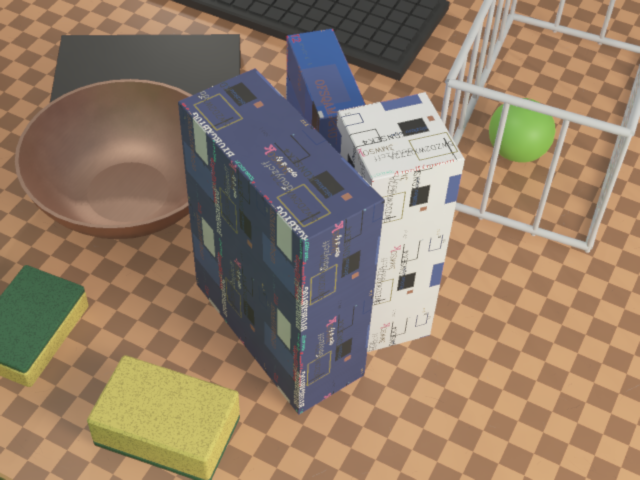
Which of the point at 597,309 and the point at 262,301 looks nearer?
the point at 262,301

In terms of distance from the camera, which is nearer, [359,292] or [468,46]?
[359,292]

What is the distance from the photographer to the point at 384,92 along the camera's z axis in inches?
40.41

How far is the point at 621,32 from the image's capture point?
109.7 cm

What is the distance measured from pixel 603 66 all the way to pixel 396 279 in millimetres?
430

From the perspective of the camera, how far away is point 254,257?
71.7 cm

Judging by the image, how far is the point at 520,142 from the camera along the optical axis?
3.058 ft

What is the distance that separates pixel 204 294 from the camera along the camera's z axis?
86.0cm

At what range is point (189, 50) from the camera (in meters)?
1.02

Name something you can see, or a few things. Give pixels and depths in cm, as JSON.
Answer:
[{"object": "bowl", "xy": [107, 159], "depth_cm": 94.9}, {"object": "box", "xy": [414, 207], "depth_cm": 70.6}]

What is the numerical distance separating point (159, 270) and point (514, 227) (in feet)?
1.02

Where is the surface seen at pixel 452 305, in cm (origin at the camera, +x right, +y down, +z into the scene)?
(11.0, 5.4, 86.2)

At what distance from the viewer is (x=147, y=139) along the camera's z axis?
0.96 m

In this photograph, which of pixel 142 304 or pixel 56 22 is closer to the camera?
pixel 142 304

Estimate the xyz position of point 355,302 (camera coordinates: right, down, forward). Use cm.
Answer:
(2.5, 4.4, 72.5)

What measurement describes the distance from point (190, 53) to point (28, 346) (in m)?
0.36

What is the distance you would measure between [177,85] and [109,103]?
7.2 centimetres

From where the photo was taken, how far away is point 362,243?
2.217 feet
